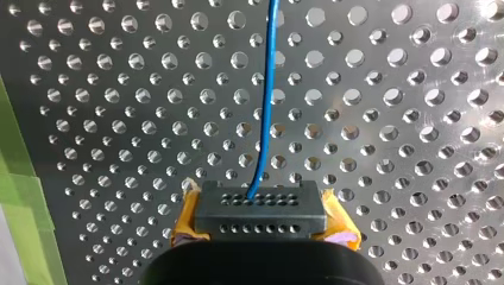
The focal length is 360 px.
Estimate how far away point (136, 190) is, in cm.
24.5
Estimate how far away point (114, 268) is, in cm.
28.1
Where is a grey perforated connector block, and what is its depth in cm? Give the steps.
Pixel: (284, 213)
Endpoints: (195, 211), (323, 210)
Apparent span = √((323 − 195)² + (211 − 210)²) = 128 px
True span ≈ 3.9 cm
Distance = focal length × true span / apparent span = 360 × 3.9 / 128 = 11.0 cm
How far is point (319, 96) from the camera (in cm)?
19.4
